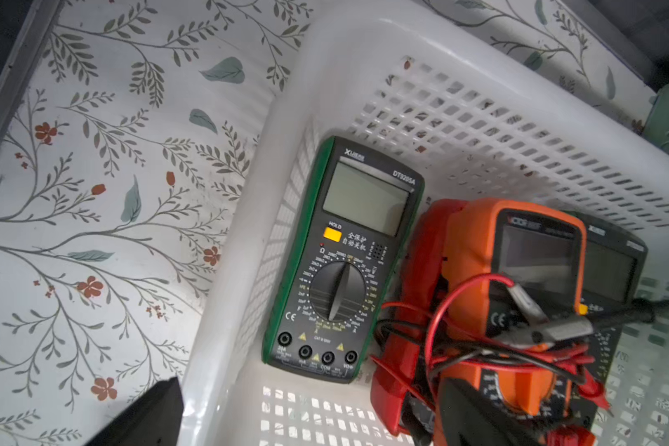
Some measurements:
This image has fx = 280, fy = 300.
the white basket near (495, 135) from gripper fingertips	171 millimeters.
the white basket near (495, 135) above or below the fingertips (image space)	Above.
